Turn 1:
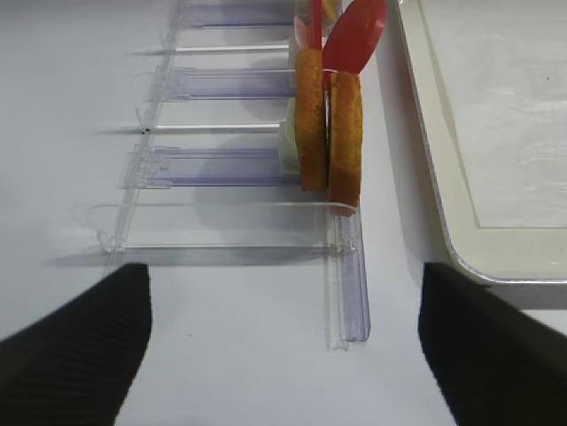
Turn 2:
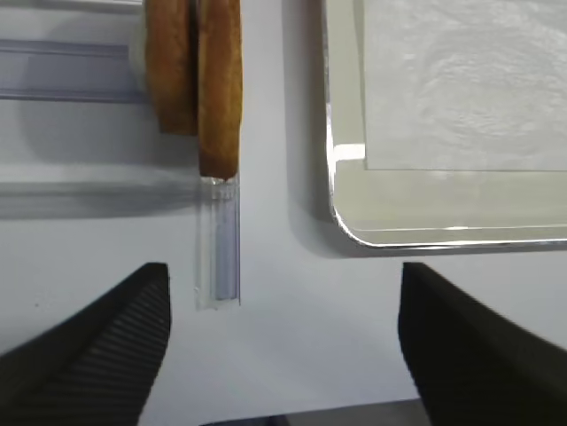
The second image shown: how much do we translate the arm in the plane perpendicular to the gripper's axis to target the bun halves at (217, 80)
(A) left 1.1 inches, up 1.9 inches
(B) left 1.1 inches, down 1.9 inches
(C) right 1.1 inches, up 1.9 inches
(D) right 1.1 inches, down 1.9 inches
A
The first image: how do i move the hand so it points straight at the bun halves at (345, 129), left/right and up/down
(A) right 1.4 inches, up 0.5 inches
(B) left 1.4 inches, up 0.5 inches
A
